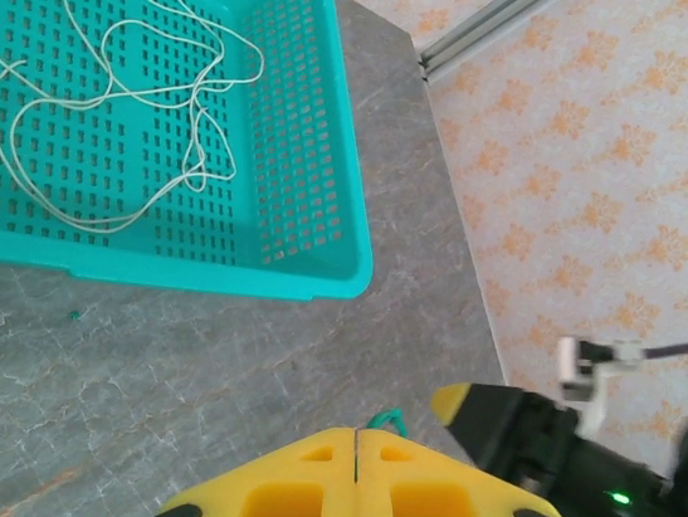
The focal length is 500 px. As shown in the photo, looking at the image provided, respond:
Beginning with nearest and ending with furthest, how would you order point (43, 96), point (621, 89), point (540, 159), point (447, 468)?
1. point (447, 468)
2. point (43, 96)
3. point (621, 89)
4. point (540, 159)

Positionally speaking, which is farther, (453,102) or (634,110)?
(453,102)

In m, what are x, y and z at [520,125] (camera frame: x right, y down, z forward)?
(0.266, -0.201, 0.746)

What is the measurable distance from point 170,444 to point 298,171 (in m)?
0.22

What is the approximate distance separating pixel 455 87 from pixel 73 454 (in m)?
0.75

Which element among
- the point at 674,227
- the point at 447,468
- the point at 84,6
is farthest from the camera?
the point at 674,227

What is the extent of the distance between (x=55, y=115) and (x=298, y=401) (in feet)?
0.90

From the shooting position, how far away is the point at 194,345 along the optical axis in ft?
1.17

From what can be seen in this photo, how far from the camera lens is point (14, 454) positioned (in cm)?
26.1

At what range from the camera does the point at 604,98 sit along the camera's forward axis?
66.6 cm

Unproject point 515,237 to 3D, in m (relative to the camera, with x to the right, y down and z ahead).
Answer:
(0.259, -0.032, 0.746)

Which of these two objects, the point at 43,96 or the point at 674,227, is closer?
the point at 43,96

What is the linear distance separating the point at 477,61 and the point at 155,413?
718mm

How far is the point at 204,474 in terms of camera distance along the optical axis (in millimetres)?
330

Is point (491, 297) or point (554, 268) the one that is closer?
point (554, 268)

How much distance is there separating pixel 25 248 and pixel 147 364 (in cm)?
14.7

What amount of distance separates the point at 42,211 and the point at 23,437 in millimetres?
133

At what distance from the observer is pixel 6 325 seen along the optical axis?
27.7 centimetres

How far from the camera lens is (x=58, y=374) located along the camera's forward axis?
0.945 feet

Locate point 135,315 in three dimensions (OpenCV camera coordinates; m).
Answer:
(-0.140, 0.038, 0.331)

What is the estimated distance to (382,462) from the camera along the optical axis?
7.6 centimetres

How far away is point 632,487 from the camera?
26.7 centimetres

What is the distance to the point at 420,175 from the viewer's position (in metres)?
0.66
